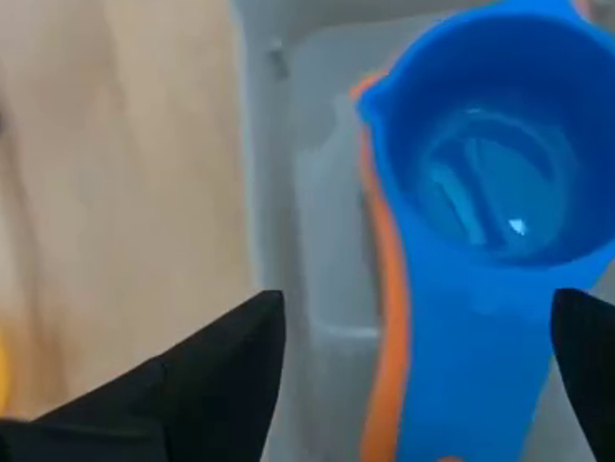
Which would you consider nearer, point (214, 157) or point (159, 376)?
point (159, 376)

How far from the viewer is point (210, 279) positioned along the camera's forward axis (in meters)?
0.201

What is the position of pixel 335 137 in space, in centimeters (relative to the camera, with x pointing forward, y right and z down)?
(20.7, 1.1, -3.6)

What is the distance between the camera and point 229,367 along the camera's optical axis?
0.252 ft

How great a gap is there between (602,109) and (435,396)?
0.092 metres

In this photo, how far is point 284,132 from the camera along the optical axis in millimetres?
211

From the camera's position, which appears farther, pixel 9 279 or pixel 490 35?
pixel 9 279

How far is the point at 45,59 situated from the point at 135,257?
0.318 ft

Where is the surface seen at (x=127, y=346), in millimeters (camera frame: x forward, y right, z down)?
(200, -63, 41)

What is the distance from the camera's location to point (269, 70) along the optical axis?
8.55 inches

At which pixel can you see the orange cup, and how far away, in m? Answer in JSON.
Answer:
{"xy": [387, 399], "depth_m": 0.136}

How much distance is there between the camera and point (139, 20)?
0.233 m

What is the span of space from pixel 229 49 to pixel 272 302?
15.4 cm

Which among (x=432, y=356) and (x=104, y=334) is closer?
(x=432, y=356)

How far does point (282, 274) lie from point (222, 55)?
94mm

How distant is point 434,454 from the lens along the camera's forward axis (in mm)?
133

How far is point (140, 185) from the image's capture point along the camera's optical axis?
214 mm

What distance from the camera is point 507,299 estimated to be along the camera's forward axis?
0.427 ft
